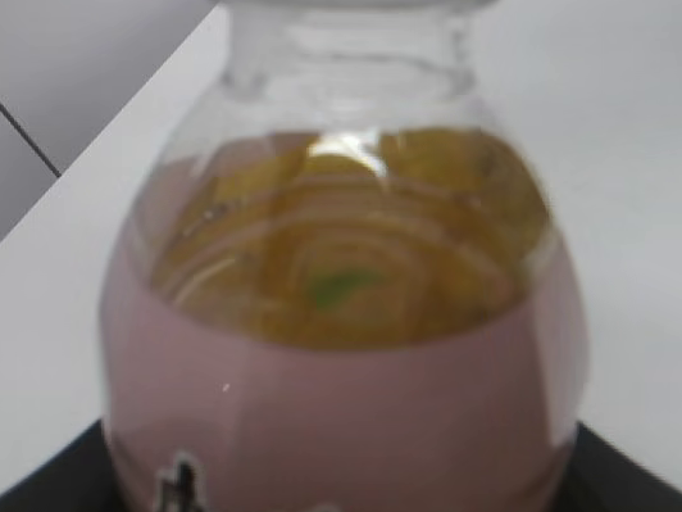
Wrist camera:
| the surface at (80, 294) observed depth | 346 millimeters |
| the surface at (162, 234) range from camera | 359 millimeters |
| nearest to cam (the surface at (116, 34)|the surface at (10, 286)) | the surface at (10, 286) |
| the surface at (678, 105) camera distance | 292 millimeters |
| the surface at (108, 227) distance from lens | 381 millimeters |
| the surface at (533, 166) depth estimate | 301 millimeters |
